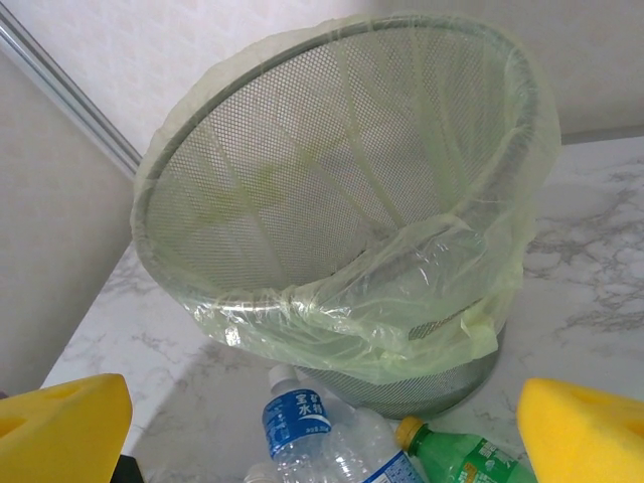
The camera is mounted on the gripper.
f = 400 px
- How far are pixel (444,315) and pixel (411,63) from each other in m? No need to be exact.
- 0.22 metres
- Checking: how far is pixel (525,274) from my camera right now in m? No need to be exact.
- 0.44 metres
- Report the depth value at pixel (168,333). Use m. No need to be exact.
- 0.59 metres
